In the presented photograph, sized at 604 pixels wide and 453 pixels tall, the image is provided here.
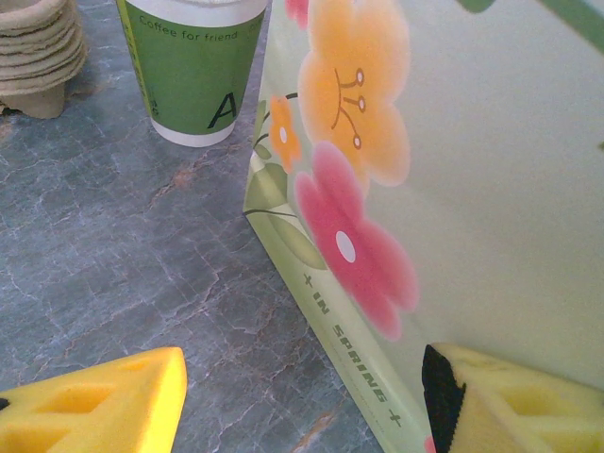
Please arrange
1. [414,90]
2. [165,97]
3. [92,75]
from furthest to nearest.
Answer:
[92,75] → [165,97] → [414,90]

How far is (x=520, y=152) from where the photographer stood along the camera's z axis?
67 mm

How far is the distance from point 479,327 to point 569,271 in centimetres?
2.7

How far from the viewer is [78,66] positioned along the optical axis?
0.710 ft

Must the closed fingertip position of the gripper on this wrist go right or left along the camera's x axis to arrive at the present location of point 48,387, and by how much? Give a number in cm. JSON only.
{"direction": "left", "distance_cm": 4.9}

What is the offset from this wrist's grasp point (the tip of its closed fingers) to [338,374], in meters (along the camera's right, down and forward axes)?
(0.020, 0.043, 0.101)

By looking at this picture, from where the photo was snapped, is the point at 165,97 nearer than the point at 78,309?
No

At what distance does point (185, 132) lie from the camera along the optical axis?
244 millimetres

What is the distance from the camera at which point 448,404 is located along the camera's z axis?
3.03 inches

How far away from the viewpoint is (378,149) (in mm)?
98

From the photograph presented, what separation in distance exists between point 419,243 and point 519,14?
0.05 metres

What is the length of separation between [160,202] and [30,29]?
4.16 inches

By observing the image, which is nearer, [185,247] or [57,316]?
[57,316]

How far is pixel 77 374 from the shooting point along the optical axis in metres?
0.08

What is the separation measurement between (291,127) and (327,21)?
1.67 inches

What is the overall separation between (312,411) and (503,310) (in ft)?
0.44

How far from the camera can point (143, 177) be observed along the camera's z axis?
0.24 meters

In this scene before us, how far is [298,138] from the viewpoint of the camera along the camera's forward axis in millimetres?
133

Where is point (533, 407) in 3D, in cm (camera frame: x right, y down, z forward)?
(4.5, 3.4, 6.9)

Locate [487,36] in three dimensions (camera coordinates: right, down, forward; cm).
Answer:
(3.4, -3.4, 6.6)

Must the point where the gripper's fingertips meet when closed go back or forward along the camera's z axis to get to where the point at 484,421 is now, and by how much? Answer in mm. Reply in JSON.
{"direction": "back", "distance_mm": 31}

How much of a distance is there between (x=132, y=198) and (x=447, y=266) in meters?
0.20

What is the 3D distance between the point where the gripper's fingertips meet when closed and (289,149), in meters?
0.08

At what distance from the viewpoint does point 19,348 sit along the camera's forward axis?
17.1 centimetres

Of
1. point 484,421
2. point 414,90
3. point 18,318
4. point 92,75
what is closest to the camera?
point 484,421

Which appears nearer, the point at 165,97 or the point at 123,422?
the point at 123,422

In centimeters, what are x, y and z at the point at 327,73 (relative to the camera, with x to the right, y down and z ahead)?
(0.9, -4.4, 10.6)
